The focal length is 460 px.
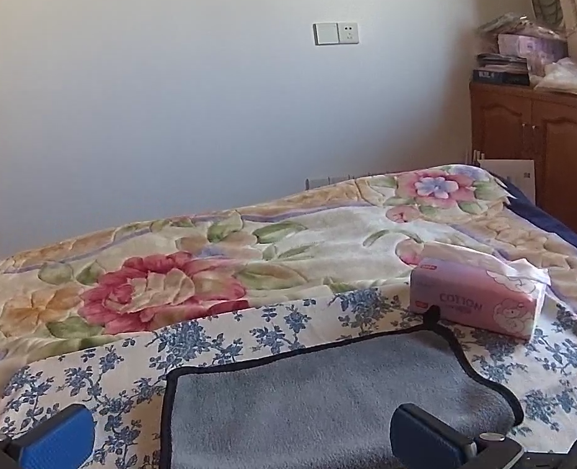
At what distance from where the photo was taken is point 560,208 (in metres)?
1.383

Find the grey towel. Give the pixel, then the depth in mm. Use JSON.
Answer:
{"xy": [334, 418], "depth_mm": 355}

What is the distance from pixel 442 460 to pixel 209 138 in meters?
1.582

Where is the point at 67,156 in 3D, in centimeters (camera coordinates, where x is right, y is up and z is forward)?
(-76.4, 29.8, 148.4)

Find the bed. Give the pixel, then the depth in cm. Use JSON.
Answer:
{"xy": [179, 244], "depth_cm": 82.9}

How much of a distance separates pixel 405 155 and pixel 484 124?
364 millimetres

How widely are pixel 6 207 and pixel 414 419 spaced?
5.669ft

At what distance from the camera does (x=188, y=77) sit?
1.515 meters

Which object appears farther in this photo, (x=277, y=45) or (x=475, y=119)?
(x=475, y=119)

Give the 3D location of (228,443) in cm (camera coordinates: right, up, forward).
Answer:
(-4.6, -16.3, 33.3)

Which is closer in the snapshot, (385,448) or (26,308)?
(385,448)

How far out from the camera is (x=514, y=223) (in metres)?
0.813

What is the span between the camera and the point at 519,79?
1.499 meters

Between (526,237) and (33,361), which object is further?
(526,237)

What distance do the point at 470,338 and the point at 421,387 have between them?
0.116m

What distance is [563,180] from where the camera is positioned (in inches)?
52.86

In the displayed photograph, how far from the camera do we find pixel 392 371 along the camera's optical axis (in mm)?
409

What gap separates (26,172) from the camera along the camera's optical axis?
4.782 ft

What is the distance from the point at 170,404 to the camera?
37.3 cm
